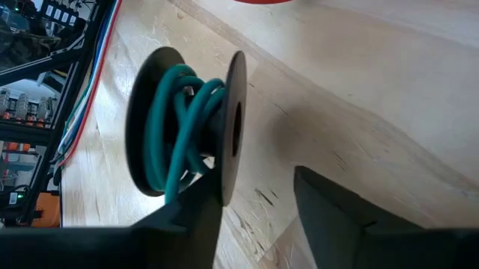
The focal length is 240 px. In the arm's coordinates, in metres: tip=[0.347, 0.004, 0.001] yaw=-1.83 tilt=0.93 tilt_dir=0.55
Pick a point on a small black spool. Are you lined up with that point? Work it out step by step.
Small black spool: at (221, 134)
Going straight down, the gripper lands at: (291, 175)
Error right in the image ≈ 0.006 m (as if seen from straight overhead; perspective puts the point's pixel left of the landing spot)
Error up in the image ≈ 0.011 m
Image right, in the arm's axes = (cos(yaw), sin(yaw)) = (cos(-1.83), sin(-1.83)) = (-0.256, -0.967)
Image up, in the arm's axes = (-sin(yaw), cos(yaw)) = (0.967, -0.256)
Move = error right × image right + error up × image up = 0.006 × (-0.256, -0.967) + 0.011 × (0.967, -0.256) = (0.009, -0.009) m
New position = tip + move = (0.347, 0.004) + (0.009, -0.009) = (0.356, -0.005) m
Length of the move = √(0.009² + (-0.009)²) = 0.013 m
Lined up (within 0.02 m)? 0.013 < 0.02, so yes
